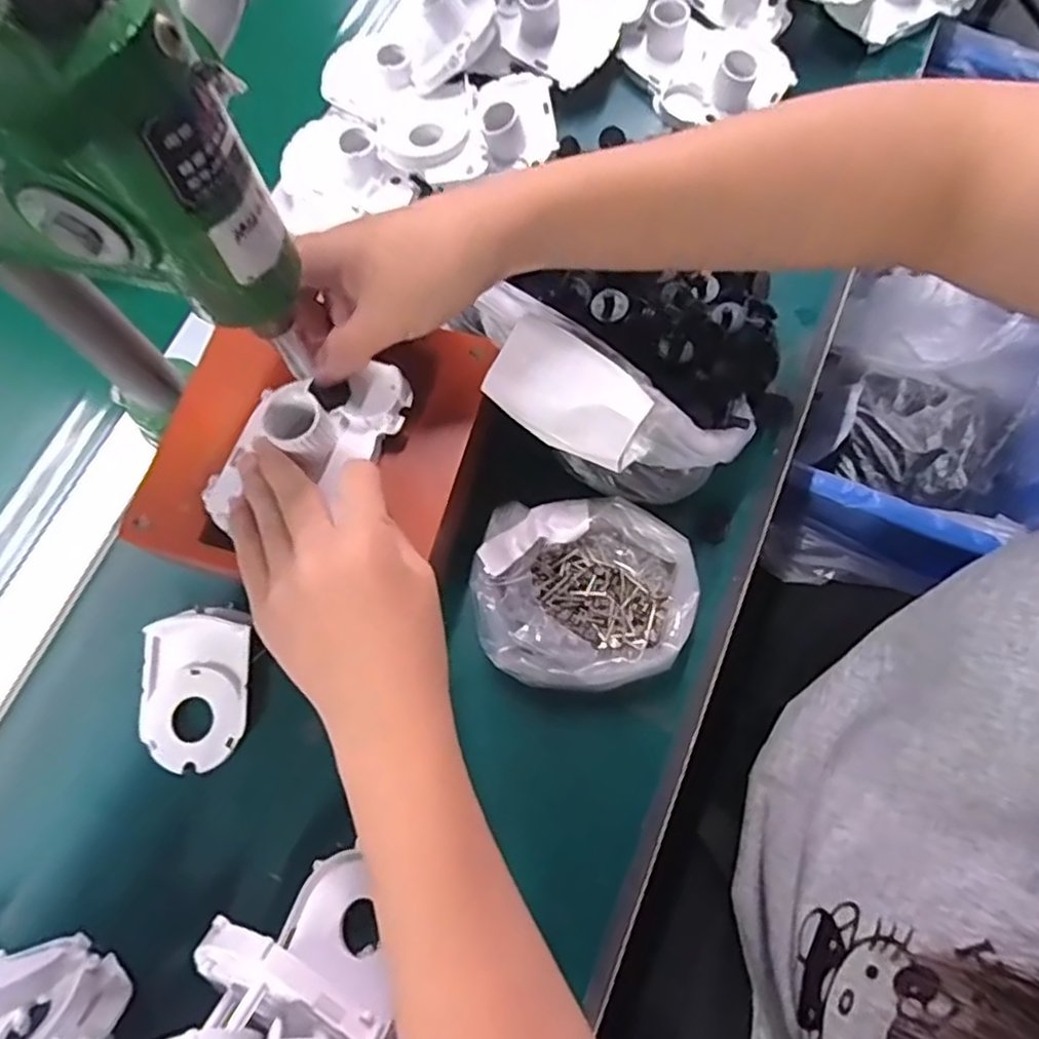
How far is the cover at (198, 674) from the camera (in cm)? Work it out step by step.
Edge pixels: (206, 608), (197, 774)
Real size ≈ 9.1 cm
Size in pixels = √((206 - 197)² + (774 - 608)²) = 166 px
Focal length ≈ 680 px
Distance = focal length × real size / size in pixels = 680 × 9.1 / 166 = 37.3 cm
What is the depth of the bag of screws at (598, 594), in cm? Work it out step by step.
Edge pixels: (470, 593), (699, 593)
Real size ≈ 12.4 cm
Size in pixels = 699 - 470 = 229 px
Distance = focal length × real size / size in pixels = 680 × 12.4 / 229 = 36.8 cm
